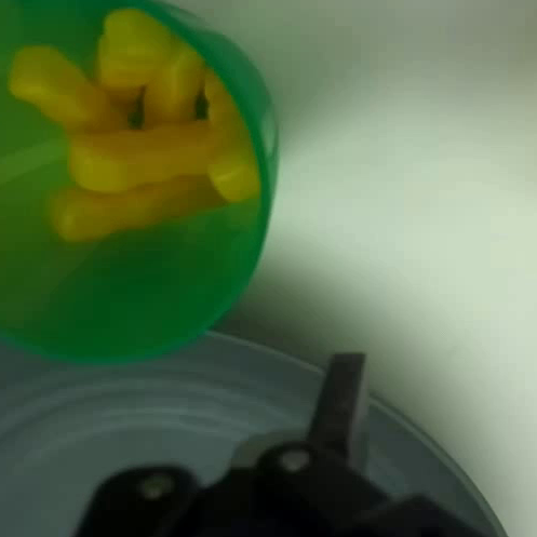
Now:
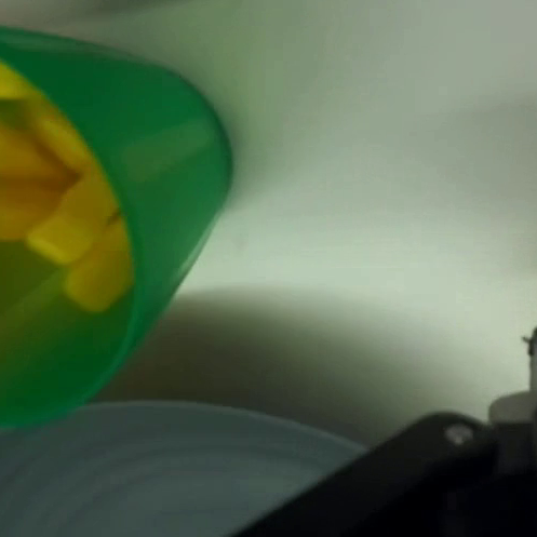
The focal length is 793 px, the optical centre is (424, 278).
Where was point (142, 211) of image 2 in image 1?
moved
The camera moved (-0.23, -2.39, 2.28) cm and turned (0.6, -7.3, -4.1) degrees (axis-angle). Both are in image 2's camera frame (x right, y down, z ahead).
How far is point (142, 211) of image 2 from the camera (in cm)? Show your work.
Match in image 1: it moved, so can't triangulate
Depth by eye ≈ 13.7 cm
